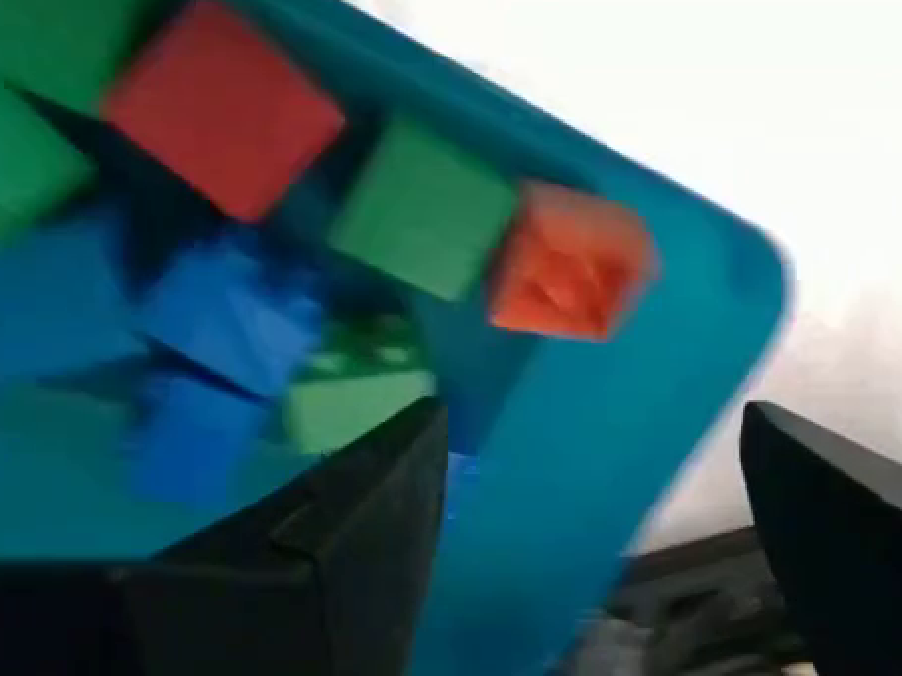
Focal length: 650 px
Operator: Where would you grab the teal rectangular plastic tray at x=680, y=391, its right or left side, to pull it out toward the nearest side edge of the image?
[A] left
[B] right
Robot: [B]
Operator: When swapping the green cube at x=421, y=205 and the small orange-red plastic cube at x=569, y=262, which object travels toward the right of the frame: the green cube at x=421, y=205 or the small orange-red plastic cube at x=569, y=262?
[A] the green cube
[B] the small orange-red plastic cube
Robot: [A]
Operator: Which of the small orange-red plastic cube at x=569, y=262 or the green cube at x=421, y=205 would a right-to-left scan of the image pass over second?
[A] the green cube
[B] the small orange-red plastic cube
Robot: [A]
